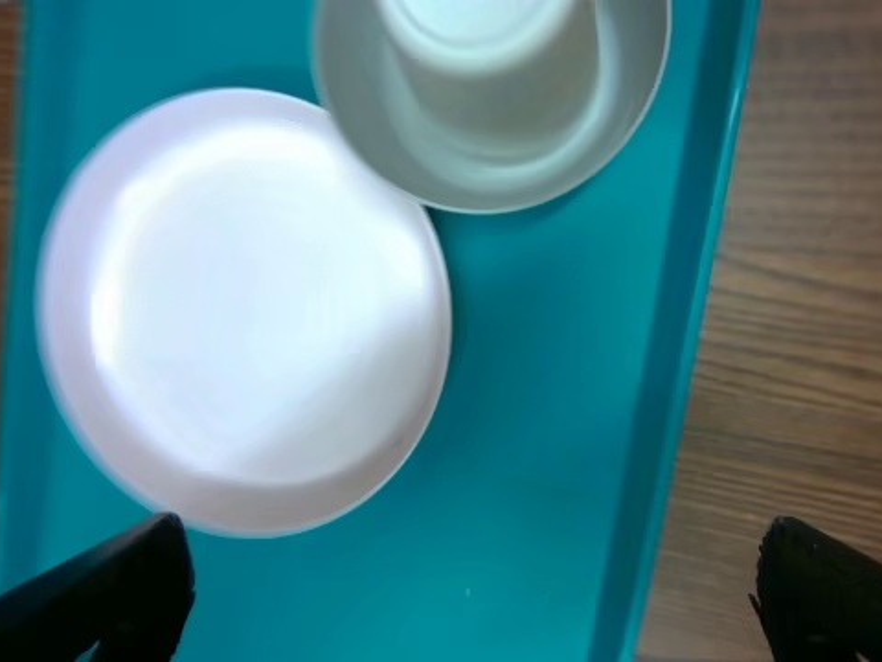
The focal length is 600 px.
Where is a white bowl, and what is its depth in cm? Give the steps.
Pixel: (243, 296)
Edges: (82, 161), (396, 469)
Span in the image = √((396 - 82)² + (469 - 161)²) = 440 px
Actual span ≈ 19.7 cm
Distance = focal length × actual span / span in the image = 600 × 19.7 / 440 = 26.9 cm
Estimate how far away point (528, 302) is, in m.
0.25
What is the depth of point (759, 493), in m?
0.25
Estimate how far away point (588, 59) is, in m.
0.20
